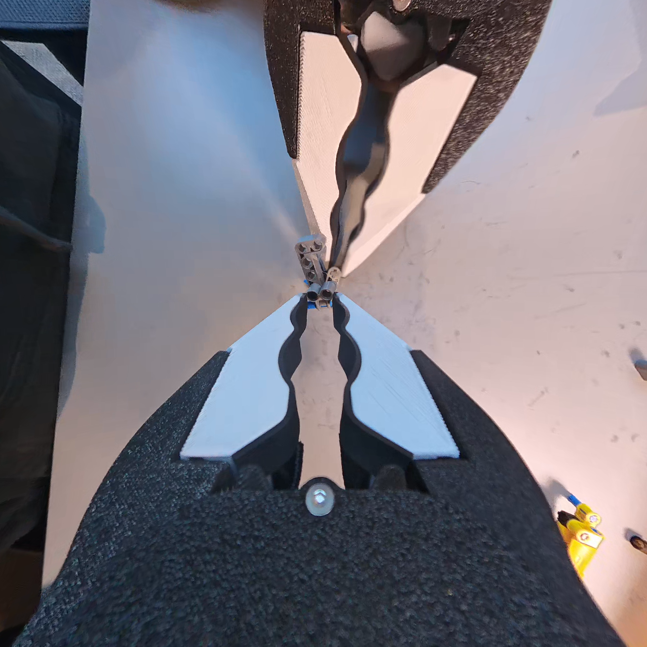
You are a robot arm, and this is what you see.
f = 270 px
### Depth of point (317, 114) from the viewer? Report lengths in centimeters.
11.1

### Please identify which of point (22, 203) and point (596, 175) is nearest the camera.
point (22, 203)

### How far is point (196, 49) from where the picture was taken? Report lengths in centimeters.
17.3

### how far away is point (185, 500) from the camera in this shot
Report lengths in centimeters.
5.5

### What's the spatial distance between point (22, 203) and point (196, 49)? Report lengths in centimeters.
14.0

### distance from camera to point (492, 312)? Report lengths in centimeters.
17.4

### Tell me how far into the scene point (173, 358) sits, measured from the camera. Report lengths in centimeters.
17.6

